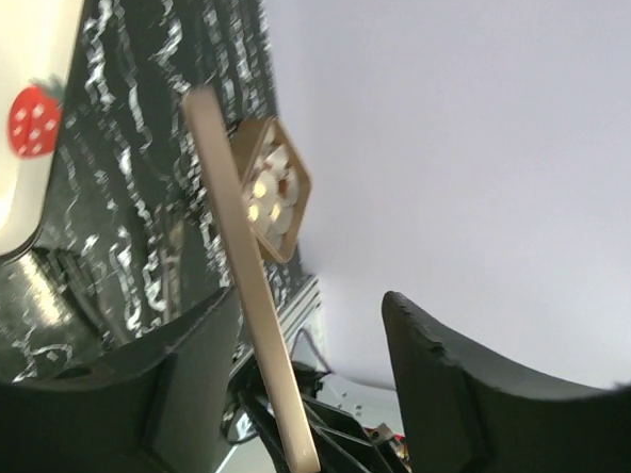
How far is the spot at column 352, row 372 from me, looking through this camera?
1.046 m
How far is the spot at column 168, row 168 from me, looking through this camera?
0.536 m
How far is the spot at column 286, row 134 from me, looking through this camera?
0.702 m
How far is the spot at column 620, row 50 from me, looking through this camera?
0.595 m
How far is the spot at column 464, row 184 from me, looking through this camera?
0.759 m
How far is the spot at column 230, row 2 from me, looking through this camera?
0.642 m
